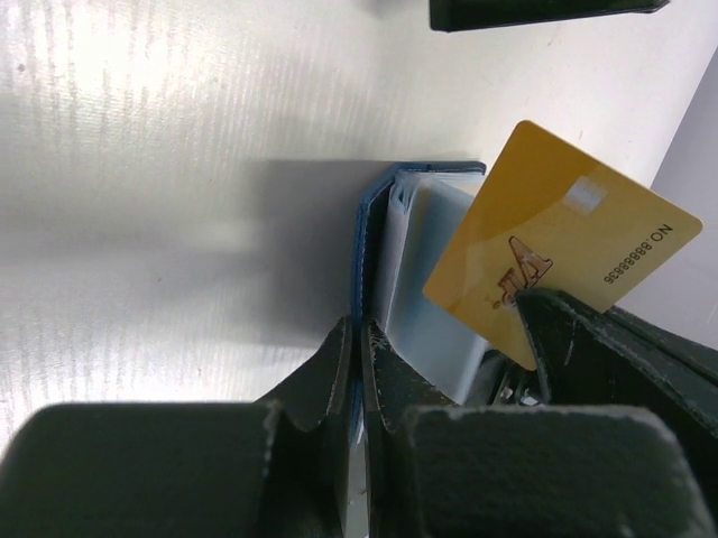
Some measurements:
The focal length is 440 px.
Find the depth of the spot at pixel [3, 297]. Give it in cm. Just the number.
11.1
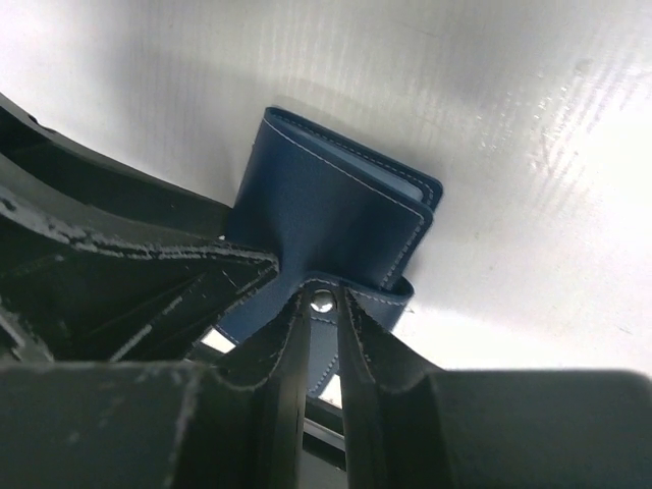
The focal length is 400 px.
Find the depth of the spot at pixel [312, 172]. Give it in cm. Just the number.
15.2
